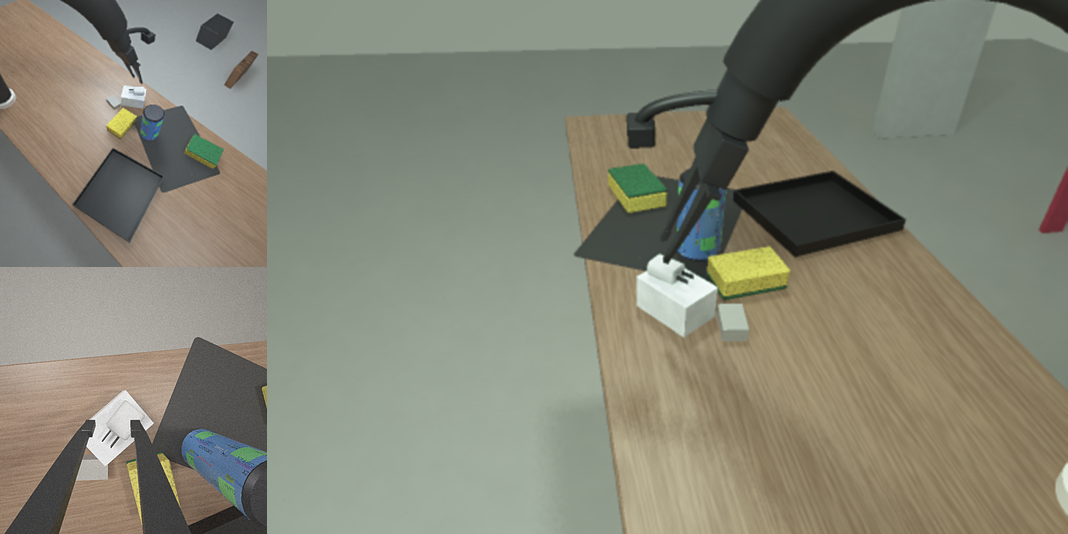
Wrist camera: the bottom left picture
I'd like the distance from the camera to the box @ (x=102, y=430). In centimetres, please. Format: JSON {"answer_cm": 18.6}
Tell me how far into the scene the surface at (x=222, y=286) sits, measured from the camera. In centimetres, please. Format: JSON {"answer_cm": 123.0}
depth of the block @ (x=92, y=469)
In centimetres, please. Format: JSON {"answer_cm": 21.5}
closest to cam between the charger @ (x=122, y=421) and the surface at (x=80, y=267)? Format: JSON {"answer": "charger @ (x=122, y=421)"}
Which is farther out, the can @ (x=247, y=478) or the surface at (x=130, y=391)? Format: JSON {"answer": "surface at (x=130, y=391)"}
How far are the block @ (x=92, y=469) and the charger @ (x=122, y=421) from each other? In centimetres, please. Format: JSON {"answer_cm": 10.4}
